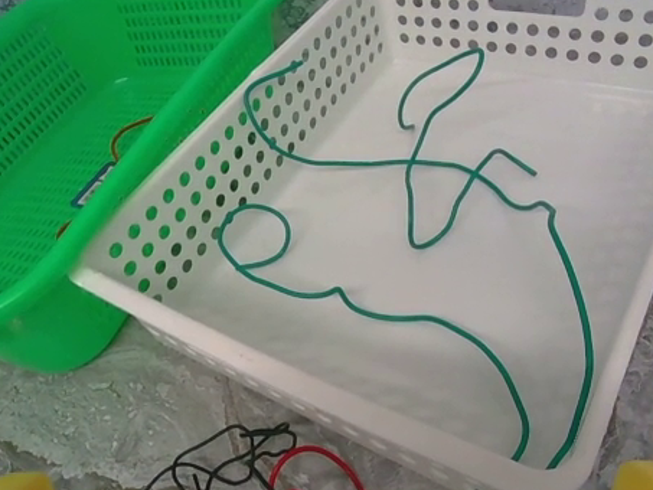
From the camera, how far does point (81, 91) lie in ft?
1.802

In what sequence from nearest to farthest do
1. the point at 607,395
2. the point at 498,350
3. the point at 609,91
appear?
1. the point at 607,395
2. the point at 498,350
3. the point at 609,91

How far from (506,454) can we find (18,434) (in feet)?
0.890

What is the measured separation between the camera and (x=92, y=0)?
20.74 inches

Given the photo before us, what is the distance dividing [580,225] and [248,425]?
0.714 feet

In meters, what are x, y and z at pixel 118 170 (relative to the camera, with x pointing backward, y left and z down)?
(-0.296, 0.108, -0.038)

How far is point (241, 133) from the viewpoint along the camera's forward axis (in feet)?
1.189

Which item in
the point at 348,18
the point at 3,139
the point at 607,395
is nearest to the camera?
the point at 607,395

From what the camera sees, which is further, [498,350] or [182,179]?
[182,179]

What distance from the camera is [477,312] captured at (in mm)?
301

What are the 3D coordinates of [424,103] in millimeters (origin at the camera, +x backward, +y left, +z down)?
(-437, -75, -108)

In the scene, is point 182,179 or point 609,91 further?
point 609,91

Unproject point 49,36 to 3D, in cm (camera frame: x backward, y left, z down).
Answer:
(-51.9, 25.0, -18.8)

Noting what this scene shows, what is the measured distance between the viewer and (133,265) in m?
0.315

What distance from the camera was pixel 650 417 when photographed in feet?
0.813

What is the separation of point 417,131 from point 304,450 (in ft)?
0.806

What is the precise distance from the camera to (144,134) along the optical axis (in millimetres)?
313

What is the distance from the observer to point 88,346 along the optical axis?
0.330 meters

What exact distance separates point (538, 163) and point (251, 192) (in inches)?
7.43

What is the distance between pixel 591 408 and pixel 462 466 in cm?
4.6

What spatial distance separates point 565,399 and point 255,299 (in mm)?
182

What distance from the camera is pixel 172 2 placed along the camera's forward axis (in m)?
0.507

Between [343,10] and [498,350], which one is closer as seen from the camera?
[498,350]
